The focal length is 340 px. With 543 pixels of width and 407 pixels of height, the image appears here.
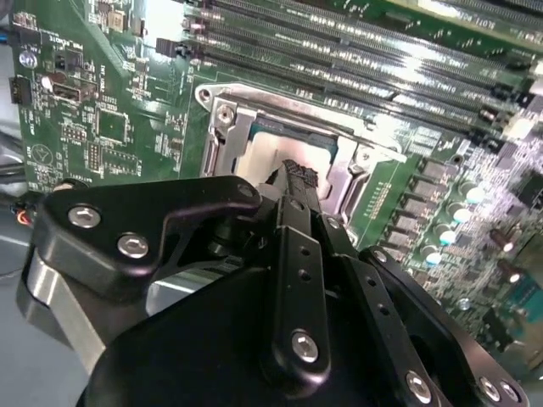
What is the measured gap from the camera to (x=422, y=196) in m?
0.170

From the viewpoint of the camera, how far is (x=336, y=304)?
89 mm

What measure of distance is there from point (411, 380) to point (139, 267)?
0.058 meters

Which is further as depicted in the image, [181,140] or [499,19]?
[181,140]

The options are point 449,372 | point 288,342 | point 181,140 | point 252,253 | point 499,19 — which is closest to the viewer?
point 288,342

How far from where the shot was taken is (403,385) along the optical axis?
0.208 feet

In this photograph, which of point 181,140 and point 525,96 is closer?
point 525,96

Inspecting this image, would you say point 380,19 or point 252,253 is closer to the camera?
point 252,253

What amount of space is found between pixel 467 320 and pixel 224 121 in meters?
0.191

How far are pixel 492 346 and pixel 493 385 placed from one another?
159mm

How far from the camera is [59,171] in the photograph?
0.624ft

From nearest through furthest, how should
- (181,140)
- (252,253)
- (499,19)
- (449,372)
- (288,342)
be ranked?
(288,342) < (449,372) < (252,253) < (499,19) < (181,140)

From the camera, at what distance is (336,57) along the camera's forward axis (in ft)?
0.475

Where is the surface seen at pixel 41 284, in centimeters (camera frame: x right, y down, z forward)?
(-4.8, 1.7, 7.0)

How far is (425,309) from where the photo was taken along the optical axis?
100mm

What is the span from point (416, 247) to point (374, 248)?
0.080m

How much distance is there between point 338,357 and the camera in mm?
73

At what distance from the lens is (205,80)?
0.157 meters

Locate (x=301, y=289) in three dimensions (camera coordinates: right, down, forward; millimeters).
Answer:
(7, 20, 77)

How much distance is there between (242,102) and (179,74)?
1.28 inches

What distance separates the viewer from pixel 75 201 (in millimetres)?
73

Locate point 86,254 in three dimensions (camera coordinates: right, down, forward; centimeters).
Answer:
(-3.5, 1.0, 6.4)
